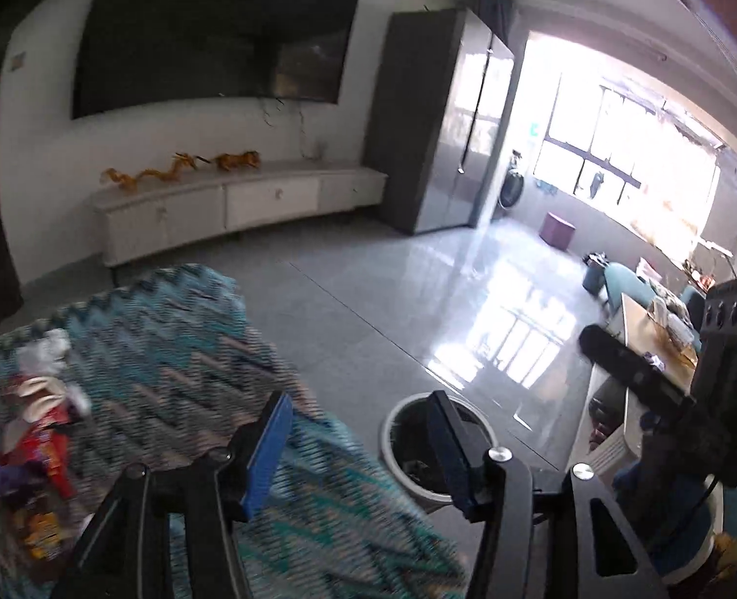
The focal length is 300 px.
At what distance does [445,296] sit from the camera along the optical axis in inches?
61.10

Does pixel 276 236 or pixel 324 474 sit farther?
pixel 276 236

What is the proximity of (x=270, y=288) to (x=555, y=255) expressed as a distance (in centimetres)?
307.0

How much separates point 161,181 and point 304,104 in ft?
3.288

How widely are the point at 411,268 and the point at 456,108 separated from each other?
1.175m

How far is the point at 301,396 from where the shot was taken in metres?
0.315

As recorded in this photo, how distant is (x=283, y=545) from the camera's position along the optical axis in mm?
178

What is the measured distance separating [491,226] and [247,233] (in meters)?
2.550

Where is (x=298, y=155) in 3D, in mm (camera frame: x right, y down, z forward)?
(-452, -955, 1793)

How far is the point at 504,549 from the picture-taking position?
43mm

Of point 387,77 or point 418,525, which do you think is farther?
point 387,77

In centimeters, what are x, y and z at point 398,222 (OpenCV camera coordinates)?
(22.2, -57.2, 217.9)

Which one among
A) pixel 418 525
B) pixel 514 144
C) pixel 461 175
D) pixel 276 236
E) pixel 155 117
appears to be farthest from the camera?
pixel 514 144

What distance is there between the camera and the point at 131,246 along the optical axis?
3.386 ft

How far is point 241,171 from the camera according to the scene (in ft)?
4.539

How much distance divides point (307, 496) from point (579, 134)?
4.490 m

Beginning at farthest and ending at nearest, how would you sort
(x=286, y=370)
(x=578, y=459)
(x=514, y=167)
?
(x=514, y=167) > (x=578, y=459) > (x=286, y=370)

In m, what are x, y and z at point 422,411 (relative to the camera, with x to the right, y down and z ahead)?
(0.120, 0.246, 0.623)

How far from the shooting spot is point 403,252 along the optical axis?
1901mm

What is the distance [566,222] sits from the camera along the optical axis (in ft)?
10.194

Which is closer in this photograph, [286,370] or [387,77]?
[286,370]

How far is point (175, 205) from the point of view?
1.123m

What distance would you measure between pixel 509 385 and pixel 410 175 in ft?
5.012
